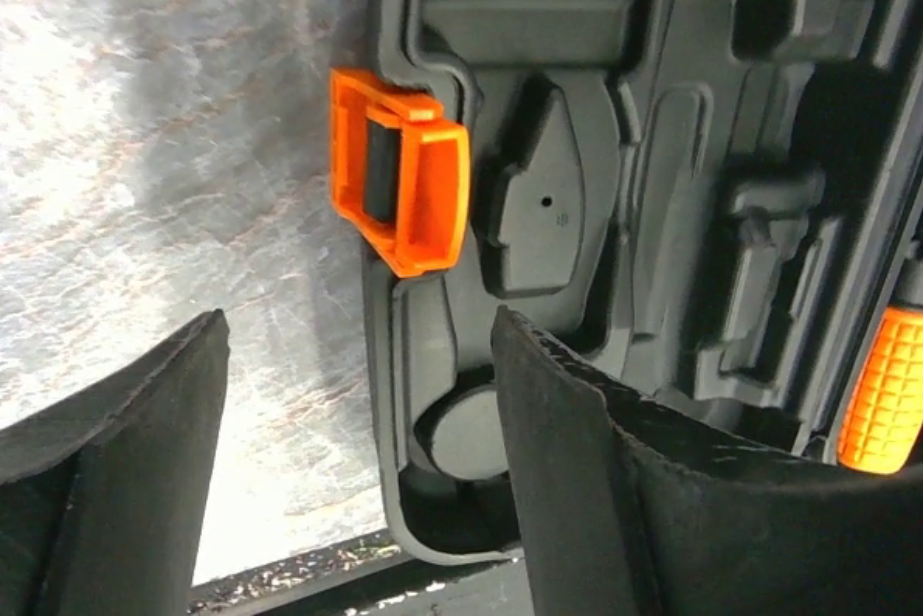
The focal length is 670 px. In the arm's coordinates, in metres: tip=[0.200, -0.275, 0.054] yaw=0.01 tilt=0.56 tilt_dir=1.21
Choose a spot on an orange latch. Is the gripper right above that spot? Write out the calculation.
Orange latch: pixel (414, 239)
Spot straight below the gripper: (326, 258)
Offset right in the image ≈ 0.013 m
Offset up in the image ≈ 0.019 m
Image right, in the arm's axes = (cos(yaw), sin(yaw)) = (cos(0.01), sin(0.01)) = (1.000, 0.010)
Image up, in the arm's axes = (-sin(yaw), cos(yaw)) = (-0.010, 1.000)
Move = offset right × image right + offset up × image up = 0.013 × (1.000, 0.010) + 0.019 × (-0.010, 1.000) = (0.013, 0.019) m
Target = tip + move = (0.200, -0.275) + (0.013, 0.019) = (0.213, -0.256) m
Length of the move = √(0.013² + 0.019²) = 0.023 m
Lined up (within 0.02 m)? 0.023 ≥ 0.02, so no
